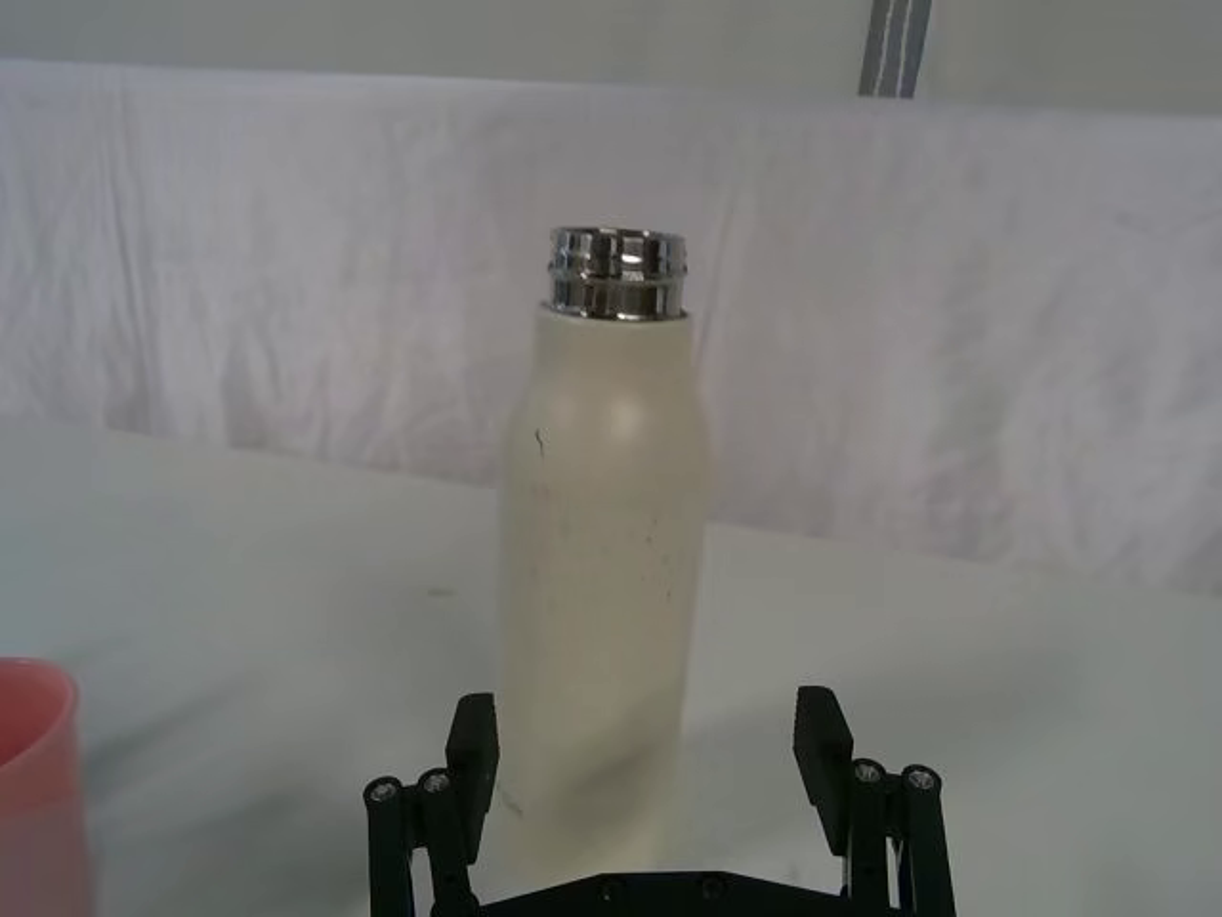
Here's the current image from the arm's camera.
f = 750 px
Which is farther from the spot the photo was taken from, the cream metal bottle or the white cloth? the white cloth
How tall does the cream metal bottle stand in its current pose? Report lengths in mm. roughly 223 millimetres
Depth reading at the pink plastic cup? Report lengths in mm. roughly 220 millimetres
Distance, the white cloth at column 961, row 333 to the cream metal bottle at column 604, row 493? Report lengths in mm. roughly 448 millimetres
